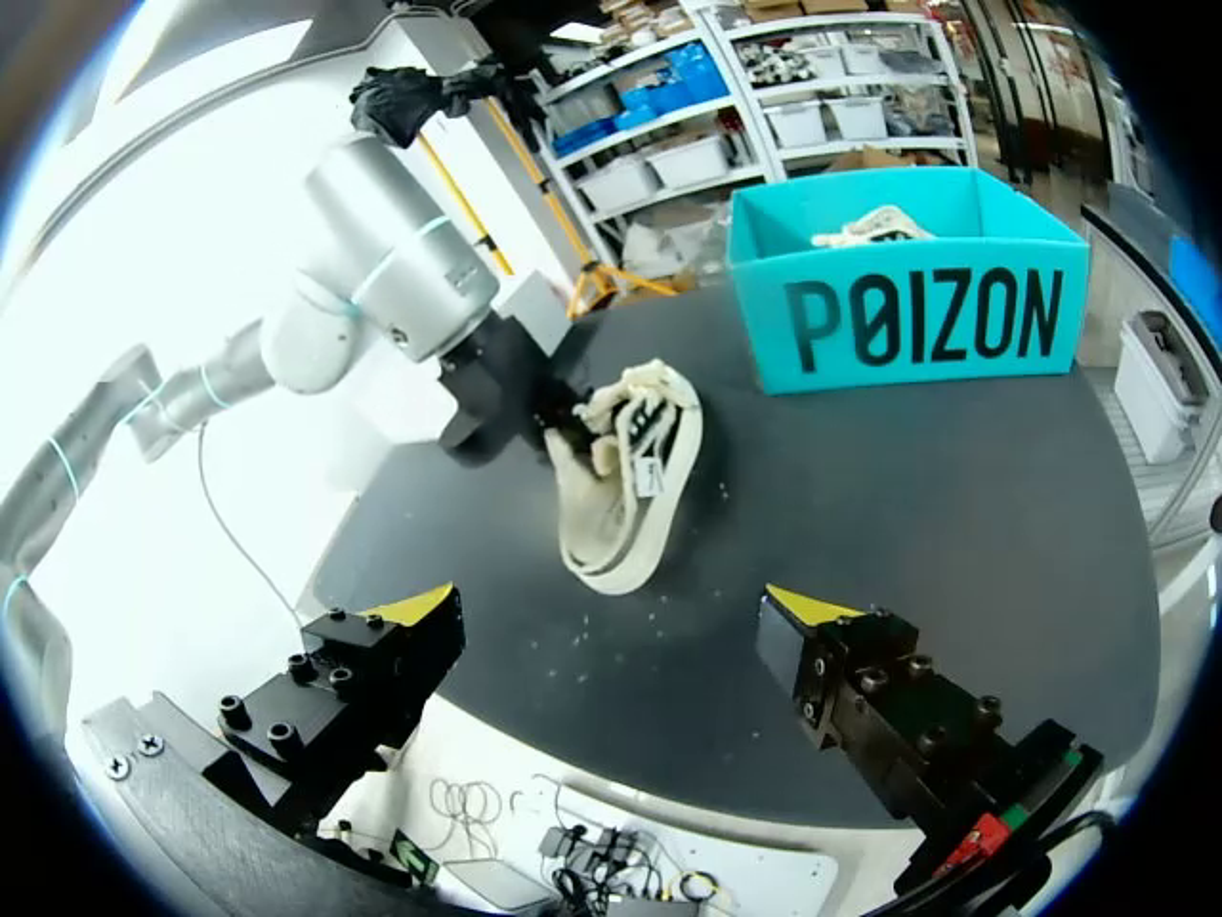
width of the shoe at (621, 491)	12.1 centimetres
